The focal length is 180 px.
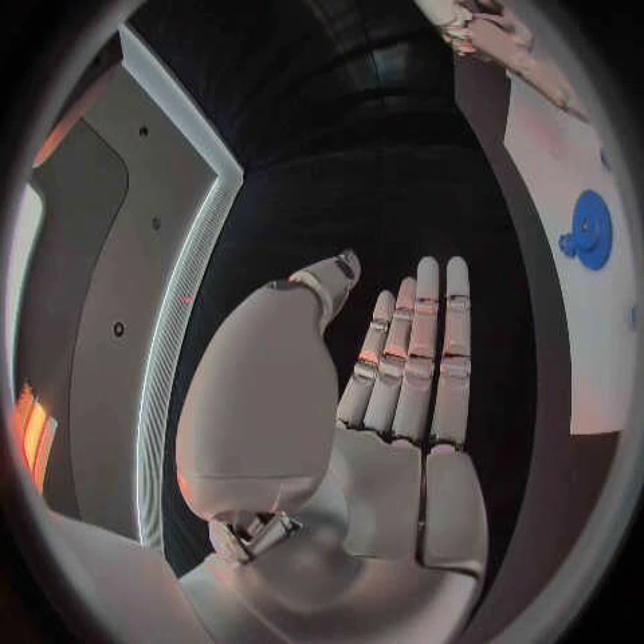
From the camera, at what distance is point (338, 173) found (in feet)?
2.866

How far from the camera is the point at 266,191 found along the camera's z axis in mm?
1098

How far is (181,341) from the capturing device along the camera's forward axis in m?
1.007

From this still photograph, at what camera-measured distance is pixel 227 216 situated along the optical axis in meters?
1.221

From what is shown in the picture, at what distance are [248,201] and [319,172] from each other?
561mm

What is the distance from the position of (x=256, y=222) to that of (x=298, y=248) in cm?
42.1

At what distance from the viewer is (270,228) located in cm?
94.8

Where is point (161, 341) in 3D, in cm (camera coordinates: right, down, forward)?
(-108.4, 9.8, 92.9)

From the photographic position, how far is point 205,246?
1.139 meters

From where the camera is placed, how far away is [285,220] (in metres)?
0.919

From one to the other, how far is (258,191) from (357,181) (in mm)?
756

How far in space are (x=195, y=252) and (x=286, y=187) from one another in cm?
76.0

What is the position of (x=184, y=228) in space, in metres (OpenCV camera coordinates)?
(-1.051, -0.568, 1.066)

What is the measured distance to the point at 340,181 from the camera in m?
0.852

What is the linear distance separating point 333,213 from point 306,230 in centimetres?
14.3

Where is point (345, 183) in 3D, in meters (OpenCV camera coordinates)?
(0.108, -0.577, 0.834)

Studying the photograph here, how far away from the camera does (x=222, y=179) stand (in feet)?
4.091
